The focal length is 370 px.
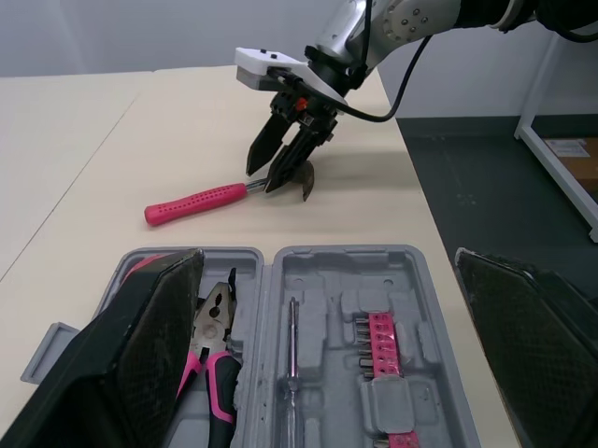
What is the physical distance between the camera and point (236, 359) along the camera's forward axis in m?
0.242

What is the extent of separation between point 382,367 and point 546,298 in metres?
0.174

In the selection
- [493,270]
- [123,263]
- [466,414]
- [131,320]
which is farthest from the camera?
[123,263]

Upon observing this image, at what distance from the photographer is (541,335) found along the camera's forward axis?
0.067 meters

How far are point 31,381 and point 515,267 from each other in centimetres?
25.9

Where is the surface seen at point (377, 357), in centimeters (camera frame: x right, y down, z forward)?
(4.9, 8.3, 23.0)

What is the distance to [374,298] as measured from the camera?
0.260m

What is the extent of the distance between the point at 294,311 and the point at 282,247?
81 mm

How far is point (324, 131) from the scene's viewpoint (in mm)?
352

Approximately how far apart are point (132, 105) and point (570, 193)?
4.934ft

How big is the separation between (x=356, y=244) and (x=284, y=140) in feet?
0.586

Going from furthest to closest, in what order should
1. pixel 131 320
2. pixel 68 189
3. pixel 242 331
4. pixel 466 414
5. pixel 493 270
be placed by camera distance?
pixel 68 189
pixel 242 331
pixel 466 414
pixel 493 270
pixel 131 320

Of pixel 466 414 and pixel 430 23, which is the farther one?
pixel 430 23

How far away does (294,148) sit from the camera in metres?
0.355

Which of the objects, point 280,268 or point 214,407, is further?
point 280,268

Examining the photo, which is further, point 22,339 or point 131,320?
point 22,339

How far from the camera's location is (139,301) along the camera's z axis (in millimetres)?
66

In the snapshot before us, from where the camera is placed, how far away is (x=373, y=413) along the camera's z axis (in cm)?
20.6

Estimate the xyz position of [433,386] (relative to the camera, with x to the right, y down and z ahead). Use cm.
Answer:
(8.3, 10.1, 22.8)

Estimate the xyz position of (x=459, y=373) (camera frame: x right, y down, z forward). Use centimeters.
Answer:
(9.4, 8.8, 21.7)

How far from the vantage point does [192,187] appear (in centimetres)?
39.9

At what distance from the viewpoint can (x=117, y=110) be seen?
21.63 inches
